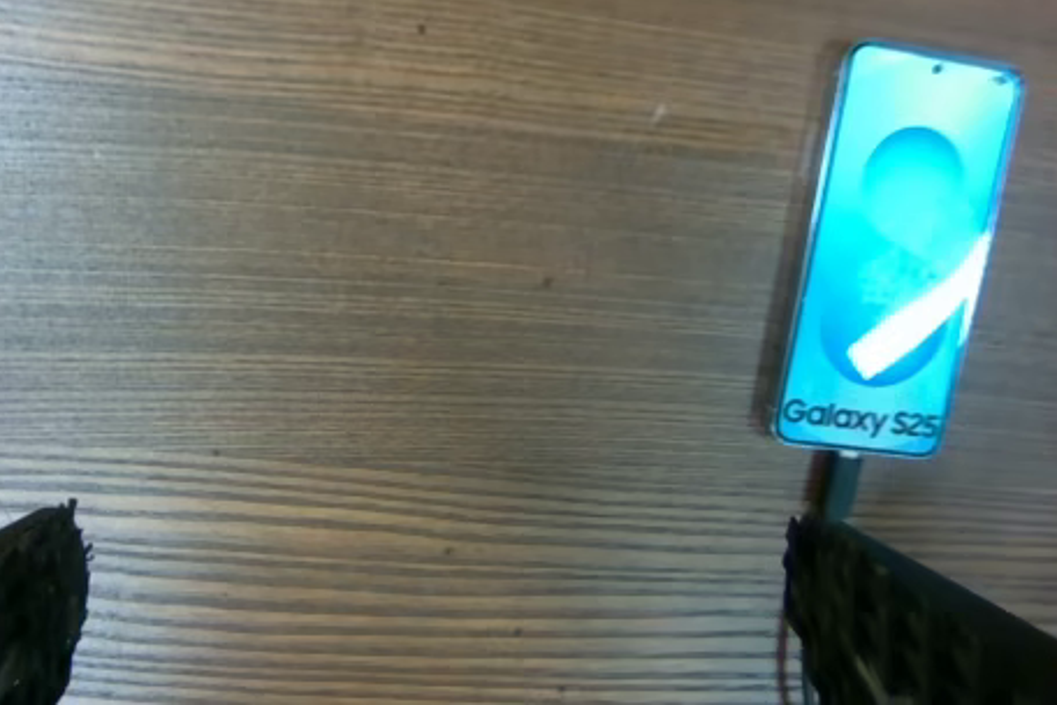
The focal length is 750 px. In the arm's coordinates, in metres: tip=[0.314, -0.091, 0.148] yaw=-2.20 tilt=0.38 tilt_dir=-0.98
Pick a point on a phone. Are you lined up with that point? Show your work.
Phone: at (926, 114)
Where the gripper would land: (383, 341)
Offset right in the image ≈ 0.192 m
Offset up in the image ≈ 0.079 m
Image right, in the arm's axes = (cos(yaw), sin(yaw)) = (cos(-2.20), sin(-2.20)) = (-0.589, -0.808)
Image up, in the arm's axes = (-sin(yaw), cos(yaw)) = (0.808, -0.589)
Move = offset right · image right + offset up · image up = 0.192 · (-0.589, -0.808) + 0.079 · (0.808, -0.589) = (-0.049, -0.202) m
Goal = tip + move = (0.314, -0.091) + (-0.049, -0.202) = (0.265, -0.293) m
Length of the move = √((-0.049)² + (-0.202)²) = 0.208 m
Lined up (within 0.02 m)? 0.208 ≥ 0.02, so no
